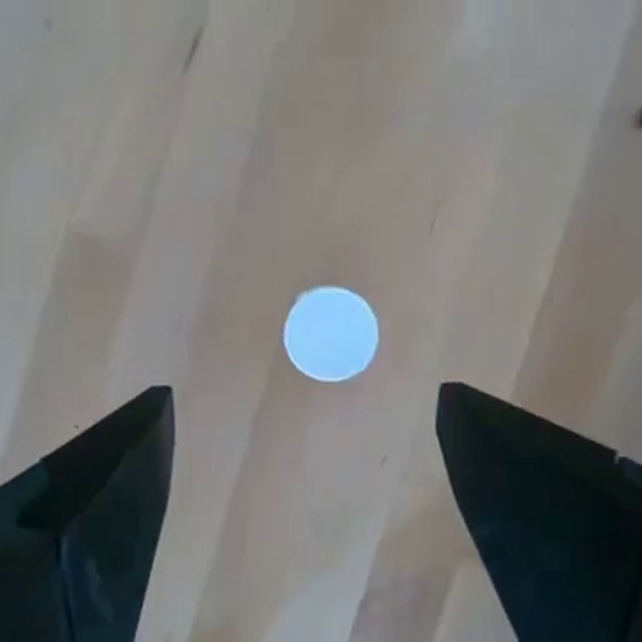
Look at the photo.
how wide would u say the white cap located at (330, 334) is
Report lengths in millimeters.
46
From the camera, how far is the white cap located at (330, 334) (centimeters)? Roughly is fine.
28
